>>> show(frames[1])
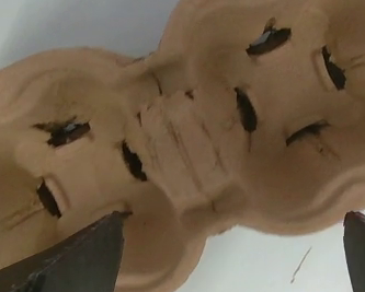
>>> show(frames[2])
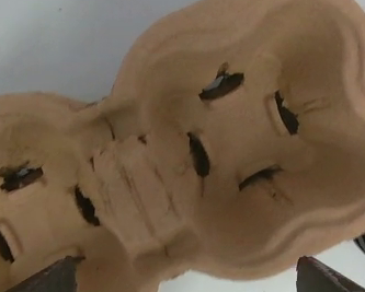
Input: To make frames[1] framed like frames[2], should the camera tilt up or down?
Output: up
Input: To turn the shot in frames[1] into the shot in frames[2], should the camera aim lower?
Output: no
